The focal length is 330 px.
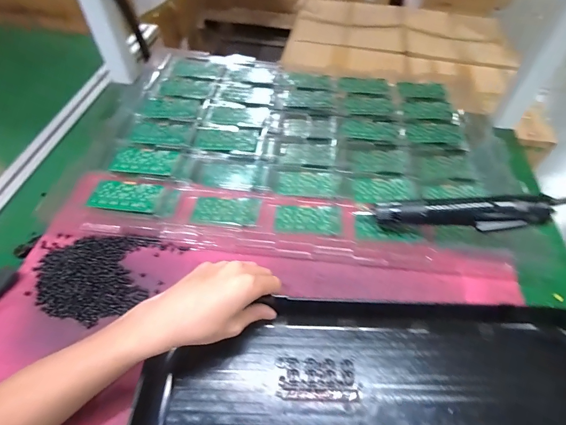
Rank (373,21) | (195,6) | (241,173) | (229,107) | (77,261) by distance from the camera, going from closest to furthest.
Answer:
(77,261)
(241,173)
(229,107)
(195,6)
(373,21)

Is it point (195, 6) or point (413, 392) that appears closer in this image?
point (413, 392)

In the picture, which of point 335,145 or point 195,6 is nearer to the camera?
point 335,145

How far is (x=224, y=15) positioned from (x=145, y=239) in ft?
6.903

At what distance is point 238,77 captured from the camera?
2.210 feet

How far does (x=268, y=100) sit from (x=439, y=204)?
1.216 ft

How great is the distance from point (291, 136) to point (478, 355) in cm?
41.1

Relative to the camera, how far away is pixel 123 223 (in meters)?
0.451

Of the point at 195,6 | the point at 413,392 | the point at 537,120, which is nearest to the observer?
the point at 413,392

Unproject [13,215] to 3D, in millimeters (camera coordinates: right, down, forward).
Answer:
(-372, 5, 482)

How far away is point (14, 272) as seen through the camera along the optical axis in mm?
415

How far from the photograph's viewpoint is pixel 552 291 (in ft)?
1.358

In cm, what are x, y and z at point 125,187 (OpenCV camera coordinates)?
(-22.0, -3.5, 48.0)

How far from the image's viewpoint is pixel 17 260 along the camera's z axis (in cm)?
44.4

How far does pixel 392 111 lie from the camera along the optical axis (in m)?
0.615

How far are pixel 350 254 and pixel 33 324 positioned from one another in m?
0.375

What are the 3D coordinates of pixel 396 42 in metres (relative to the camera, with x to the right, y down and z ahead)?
(0.555, -0.827, 1.592)

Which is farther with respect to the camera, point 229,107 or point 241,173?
point 229,107

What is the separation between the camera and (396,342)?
14.57 inches

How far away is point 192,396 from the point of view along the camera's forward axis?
1.101 feet

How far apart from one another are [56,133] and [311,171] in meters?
0.445

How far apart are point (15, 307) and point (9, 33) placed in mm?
1011

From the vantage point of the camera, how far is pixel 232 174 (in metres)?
0.519
